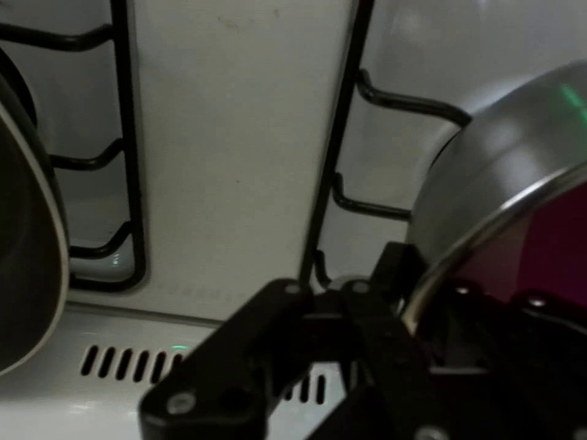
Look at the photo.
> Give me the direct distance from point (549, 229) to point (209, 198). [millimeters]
Looks like 180 millimeters.
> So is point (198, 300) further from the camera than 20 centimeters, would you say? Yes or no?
yes
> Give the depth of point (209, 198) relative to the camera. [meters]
About 0.269 meters.
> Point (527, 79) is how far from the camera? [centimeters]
Approximately 23.1 centimeters.
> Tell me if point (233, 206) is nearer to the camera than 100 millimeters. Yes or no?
no
